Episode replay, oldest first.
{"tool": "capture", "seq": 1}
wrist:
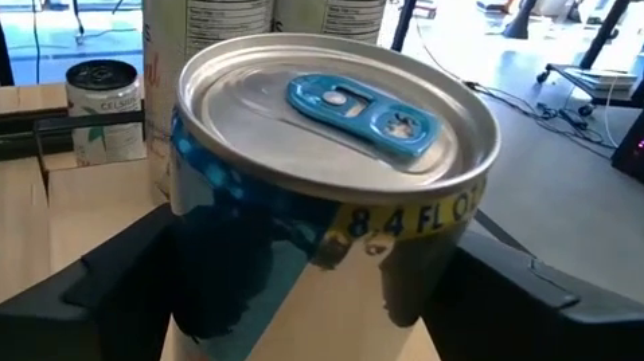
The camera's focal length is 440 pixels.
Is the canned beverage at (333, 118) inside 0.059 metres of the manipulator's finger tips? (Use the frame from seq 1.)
Yes
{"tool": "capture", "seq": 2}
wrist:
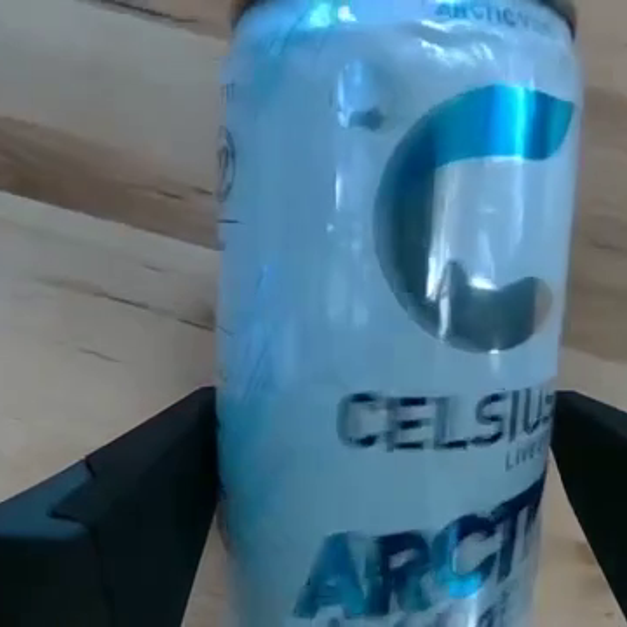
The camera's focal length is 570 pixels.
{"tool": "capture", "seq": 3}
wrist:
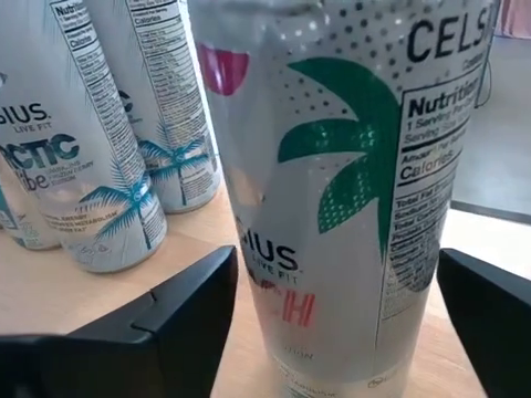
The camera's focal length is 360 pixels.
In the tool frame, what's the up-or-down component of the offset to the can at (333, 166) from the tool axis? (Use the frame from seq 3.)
Up 0.037 metres
